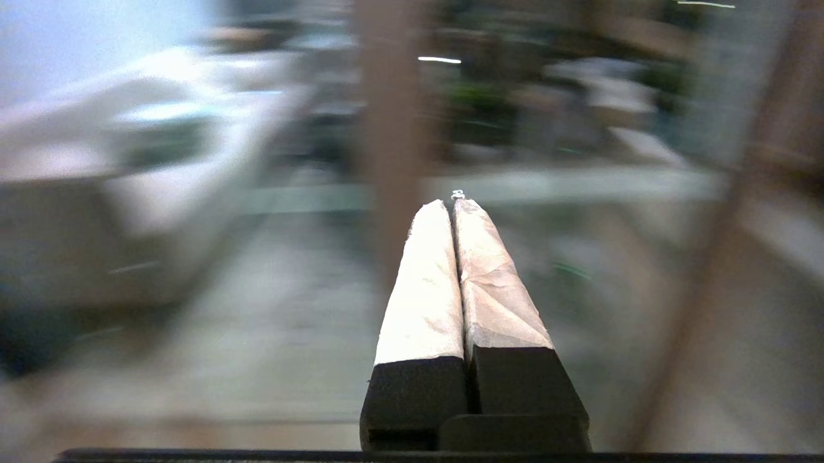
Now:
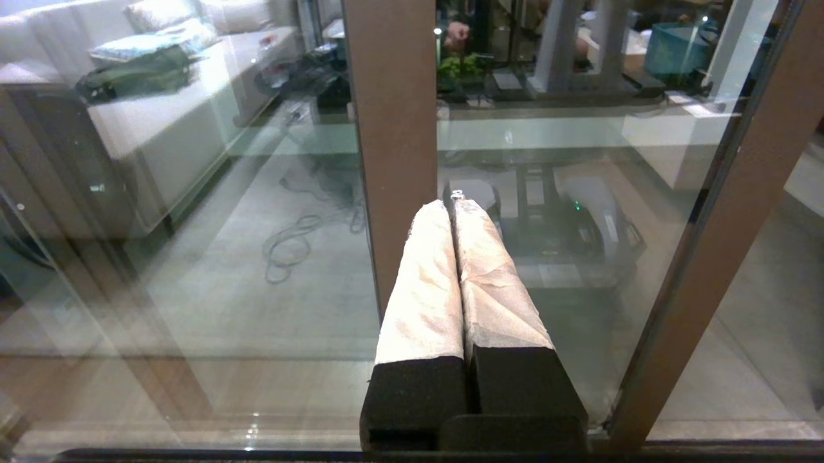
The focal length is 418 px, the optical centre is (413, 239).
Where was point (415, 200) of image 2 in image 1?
hidden
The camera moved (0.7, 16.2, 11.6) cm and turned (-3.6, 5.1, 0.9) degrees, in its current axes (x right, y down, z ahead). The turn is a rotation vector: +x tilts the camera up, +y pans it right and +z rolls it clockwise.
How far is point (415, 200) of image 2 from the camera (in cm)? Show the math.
Match in image 1: hidden, so can't triangulate
Depth by eye: about 41.2 cm
